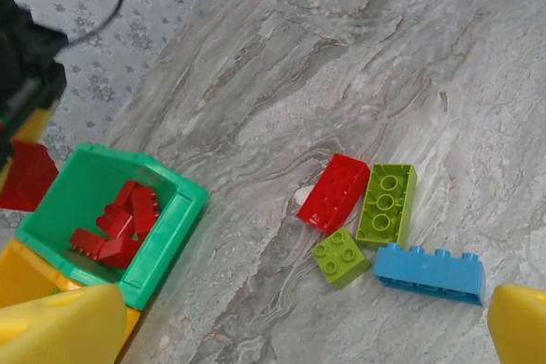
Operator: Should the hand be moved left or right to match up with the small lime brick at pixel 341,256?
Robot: right
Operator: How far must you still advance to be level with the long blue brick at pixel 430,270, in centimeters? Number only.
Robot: 10.5
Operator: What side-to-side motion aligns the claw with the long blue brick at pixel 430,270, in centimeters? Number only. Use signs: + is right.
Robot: +7.7
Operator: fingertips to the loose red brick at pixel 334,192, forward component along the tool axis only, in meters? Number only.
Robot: 0.193
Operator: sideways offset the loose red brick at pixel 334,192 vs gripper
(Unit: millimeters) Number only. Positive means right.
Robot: +24
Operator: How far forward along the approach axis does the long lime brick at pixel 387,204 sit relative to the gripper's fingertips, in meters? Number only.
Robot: 0.172
